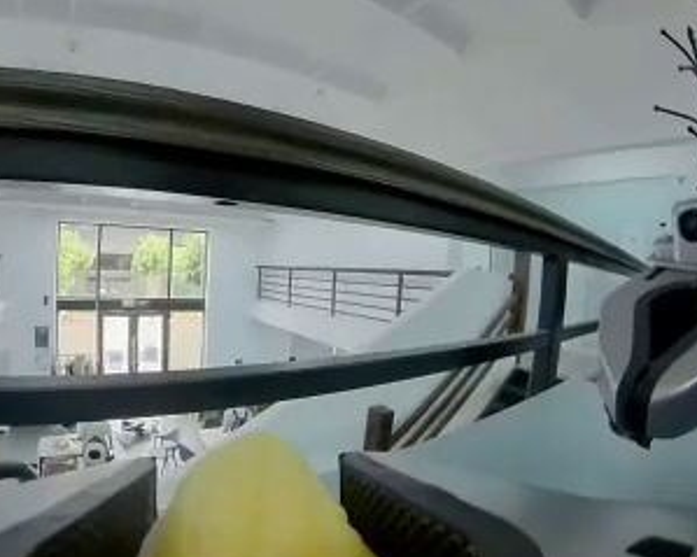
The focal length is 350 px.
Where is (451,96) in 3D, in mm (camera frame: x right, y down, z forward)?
(1517, -2499, 4754)

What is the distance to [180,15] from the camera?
9.738 feet

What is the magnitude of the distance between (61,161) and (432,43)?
4.797 meters

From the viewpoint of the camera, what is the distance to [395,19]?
3508mm

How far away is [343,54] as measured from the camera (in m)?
4.076

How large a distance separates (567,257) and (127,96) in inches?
32.81

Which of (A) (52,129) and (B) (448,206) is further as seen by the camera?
(B) (448,206)

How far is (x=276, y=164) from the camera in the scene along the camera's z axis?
0.902ft

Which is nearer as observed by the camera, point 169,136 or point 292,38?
point 169,136

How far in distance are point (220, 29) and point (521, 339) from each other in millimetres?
4325

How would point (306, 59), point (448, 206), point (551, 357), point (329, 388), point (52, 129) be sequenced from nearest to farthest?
point (52, 129) → point (329, 388) → point (448, 206) → point (551, 357) → point (306, 59)

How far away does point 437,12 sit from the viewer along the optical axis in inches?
133.53

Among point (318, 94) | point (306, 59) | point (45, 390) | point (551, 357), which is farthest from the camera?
point (318, 94)

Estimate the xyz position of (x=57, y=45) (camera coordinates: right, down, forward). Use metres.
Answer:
(-3.188, -2.867, 2.741)

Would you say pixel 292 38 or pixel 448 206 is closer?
pixel 448 206

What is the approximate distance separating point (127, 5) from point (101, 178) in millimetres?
4198

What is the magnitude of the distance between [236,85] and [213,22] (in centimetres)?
129.3

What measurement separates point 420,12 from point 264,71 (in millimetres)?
2096

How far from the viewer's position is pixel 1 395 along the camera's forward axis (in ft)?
0.536

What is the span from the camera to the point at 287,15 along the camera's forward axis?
10.826 ft

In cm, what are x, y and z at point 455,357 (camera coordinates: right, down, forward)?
(15.1, 10.8, 49.6)

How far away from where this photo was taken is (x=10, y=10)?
199.0 centimetres

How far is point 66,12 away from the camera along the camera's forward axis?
7.774 ft
